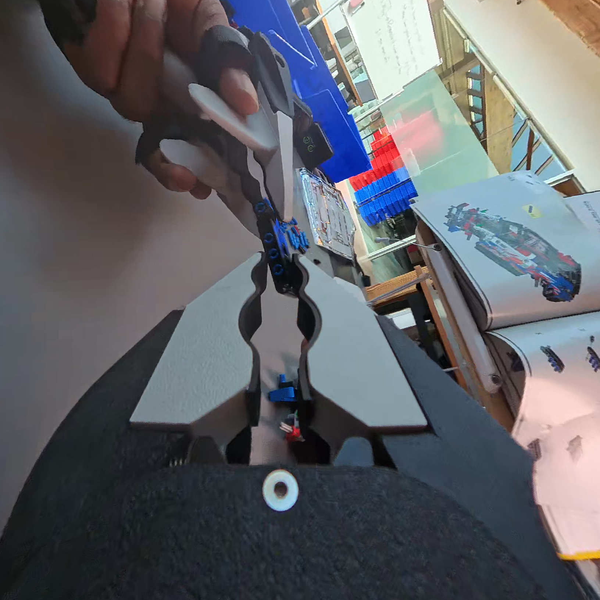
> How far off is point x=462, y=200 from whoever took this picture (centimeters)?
47.7 cm or so.
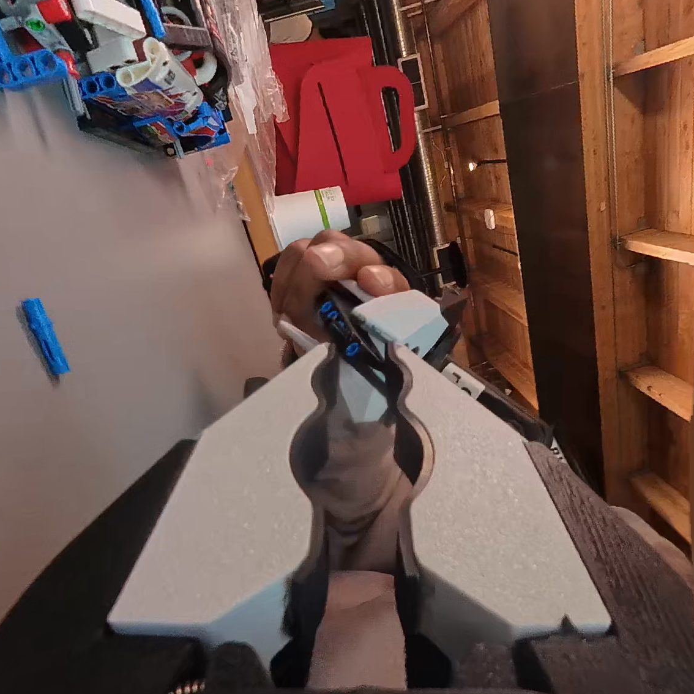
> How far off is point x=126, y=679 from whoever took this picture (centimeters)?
5.5 cm or so.
